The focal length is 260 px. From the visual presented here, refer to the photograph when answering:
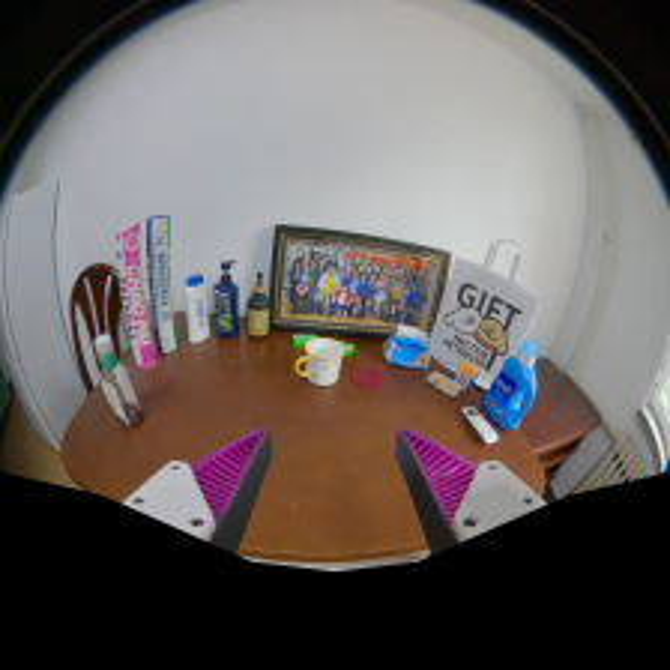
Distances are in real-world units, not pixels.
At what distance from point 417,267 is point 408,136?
1.598ft

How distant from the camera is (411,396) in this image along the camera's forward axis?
659 mm

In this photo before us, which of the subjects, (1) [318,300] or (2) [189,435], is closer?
(2) [189,435]

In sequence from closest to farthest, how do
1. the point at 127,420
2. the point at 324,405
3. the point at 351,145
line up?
the point at 127,420
the point at 324,405
the point at 351,145

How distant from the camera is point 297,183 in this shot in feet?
2.415

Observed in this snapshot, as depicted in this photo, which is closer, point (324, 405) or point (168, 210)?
point (324, 405)

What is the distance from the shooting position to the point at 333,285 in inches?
33.03

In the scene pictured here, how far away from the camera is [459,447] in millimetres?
513

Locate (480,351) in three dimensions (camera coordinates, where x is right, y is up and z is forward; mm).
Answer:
(434, -54, 706)

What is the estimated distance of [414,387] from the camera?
2.282 feet

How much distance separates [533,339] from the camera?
1166 mm

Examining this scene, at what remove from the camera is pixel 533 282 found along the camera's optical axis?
998 mm

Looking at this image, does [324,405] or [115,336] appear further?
[115,336]

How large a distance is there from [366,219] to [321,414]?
63.0 cm

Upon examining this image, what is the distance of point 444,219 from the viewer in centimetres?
83.6

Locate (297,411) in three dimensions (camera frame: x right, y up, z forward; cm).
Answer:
(-8.7, -17.2, 55.9)

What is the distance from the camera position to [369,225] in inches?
32.55

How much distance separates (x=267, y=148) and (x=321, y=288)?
0.515 metres

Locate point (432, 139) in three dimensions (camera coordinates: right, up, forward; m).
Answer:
(0.341, 0.694, 0.686)

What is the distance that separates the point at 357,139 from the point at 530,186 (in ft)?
2.687

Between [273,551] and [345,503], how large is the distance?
153 millimetres

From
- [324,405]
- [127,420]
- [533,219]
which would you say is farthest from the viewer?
[533,219]

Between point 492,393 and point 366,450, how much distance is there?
402 millimetres
